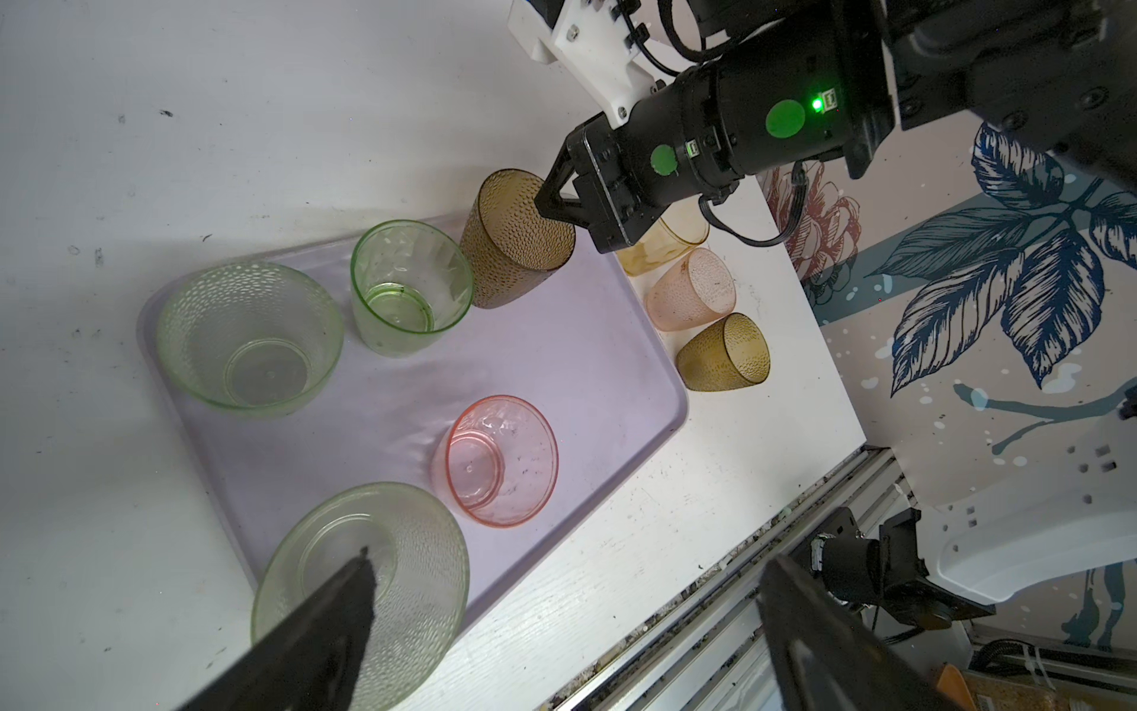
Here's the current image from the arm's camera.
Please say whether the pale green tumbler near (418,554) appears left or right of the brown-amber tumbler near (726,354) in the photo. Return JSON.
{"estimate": "left"}
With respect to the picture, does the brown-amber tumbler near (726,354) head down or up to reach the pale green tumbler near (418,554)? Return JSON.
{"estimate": "down"}
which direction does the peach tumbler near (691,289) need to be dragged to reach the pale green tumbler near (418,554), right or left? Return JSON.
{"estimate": "left"}
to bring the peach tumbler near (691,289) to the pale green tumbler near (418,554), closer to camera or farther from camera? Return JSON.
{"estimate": "closer"}
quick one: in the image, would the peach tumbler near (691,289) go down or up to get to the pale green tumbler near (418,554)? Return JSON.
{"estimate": "down"}
